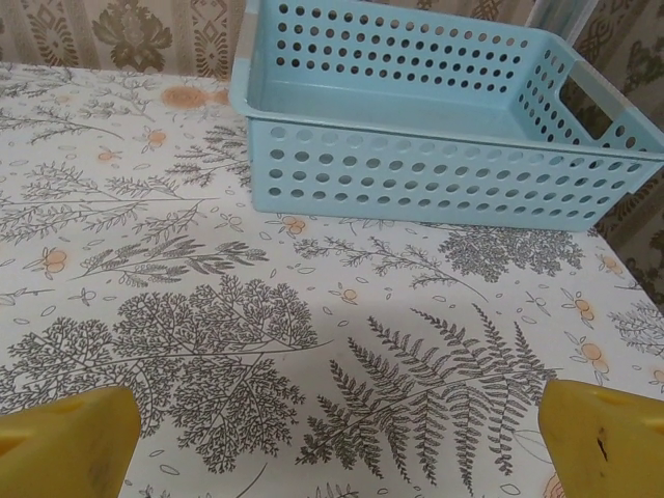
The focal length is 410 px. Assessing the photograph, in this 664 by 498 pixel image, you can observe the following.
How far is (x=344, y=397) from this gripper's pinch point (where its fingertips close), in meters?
0.122

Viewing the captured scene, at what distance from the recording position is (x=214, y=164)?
12.28 inches

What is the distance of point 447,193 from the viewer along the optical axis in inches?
10.95

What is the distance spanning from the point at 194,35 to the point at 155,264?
26.5 cm

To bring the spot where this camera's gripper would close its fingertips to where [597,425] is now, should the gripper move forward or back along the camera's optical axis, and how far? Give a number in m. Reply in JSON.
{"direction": "back", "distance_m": 0.018}

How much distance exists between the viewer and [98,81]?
362 mm

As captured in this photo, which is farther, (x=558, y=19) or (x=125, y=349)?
(x=558, y=19)

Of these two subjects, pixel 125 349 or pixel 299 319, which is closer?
pixel 125 349

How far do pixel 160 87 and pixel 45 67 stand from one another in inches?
4.05

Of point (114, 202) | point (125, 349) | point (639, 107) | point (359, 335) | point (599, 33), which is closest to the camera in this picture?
point (125, 349)

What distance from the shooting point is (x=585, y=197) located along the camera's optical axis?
0.293 metres

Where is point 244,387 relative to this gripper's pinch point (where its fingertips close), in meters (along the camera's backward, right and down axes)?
(-0.110, -0.047, 0.034)

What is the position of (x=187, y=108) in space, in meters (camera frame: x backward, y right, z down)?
(-0.356, -0.131, -0.124)

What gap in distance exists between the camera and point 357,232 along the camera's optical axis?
0.944 ft

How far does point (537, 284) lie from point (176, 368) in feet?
0.782

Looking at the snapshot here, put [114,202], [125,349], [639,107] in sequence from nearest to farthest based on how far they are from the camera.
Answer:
[125,349] < [114,202] < [639,107]

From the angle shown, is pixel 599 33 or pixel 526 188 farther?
pixel 599 33

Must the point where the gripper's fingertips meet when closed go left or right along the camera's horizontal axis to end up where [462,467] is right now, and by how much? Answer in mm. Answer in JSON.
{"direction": "right", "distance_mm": 60}

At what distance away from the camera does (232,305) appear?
0.234 metres

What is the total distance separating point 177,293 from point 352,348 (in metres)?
0.105

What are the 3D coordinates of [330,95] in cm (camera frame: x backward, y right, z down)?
(-40.2, -0.5, -15.2)

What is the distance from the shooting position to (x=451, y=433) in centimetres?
20.5

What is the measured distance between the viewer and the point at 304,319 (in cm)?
23.5

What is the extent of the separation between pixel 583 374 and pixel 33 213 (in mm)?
354

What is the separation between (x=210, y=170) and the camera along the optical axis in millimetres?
307

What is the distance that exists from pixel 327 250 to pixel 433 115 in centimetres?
21.7

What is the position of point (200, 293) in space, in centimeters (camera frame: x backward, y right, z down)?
(-23.6, -7.8, 2.6)
